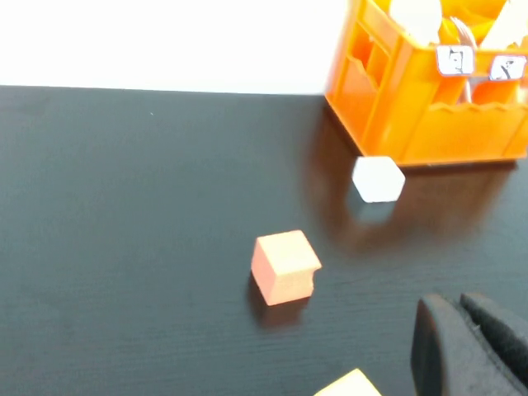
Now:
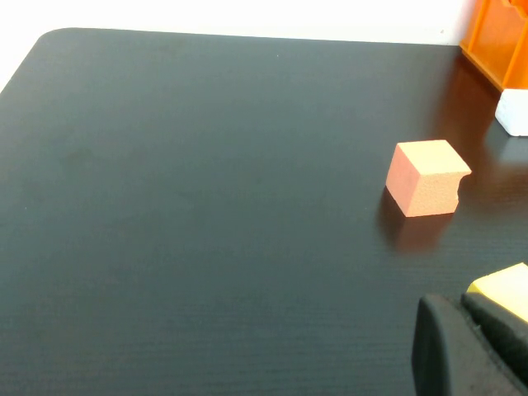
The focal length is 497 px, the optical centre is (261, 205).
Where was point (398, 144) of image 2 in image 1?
[258, 239]
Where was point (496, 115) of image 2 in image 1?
[353, 179]
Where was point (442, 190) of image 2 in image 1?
[297, 282]
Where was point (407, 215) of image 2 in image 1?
[268, 304]
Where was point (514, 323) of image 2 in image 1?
on the gripper
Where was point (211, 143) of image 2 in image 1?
[79, 232]
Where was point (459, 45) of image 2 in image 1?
[325, 96]
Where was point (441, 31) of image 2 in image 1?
[309, 82]
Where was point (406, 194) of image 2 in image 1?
[267, 286]
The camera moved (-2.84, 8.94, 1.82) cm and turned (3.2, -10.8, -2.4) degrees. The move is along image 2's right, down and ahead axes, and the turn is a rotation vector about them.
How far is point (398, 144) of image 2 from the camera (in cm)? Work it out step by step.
Match in image 1: (258, 239)
Lens distortion: small
Corrected for the turn = (258, 239) rotated by (-3.2, 10.8, 2.4) degrees = (351, 270)
Shift in y = 270 − 144 = 126 px
Pixels from centre = 270 − 205 = 65 px
Depth = (focal length × move down − pixels from centre × move ahead) / shift = (497 × 8.94 − 65 × 1.82) / 126 = (4443.18 − 118.3) / 126 = 4324.88 / 126 = 34.3 cm
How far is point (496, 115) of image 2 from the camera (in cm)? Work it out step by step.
Match in image 1: (353, 179)
Lens distortion: small
Corrected for the turn = (353, 179) rotated by (-3.2, 10.8, 2.4) degrees = (455, 212)
Shift in y = 212 − 115 = 97 px
Pixels from centre = 212 − 205 = 7 px
Depth = (focal length × move down − pixels from centre × move ahead) / shift = (497 × 8.94 − 7 × 1.82) / 97 = (4443.18 − 12.74) / 97 = 4430.44 / 97 = 45.7 cm
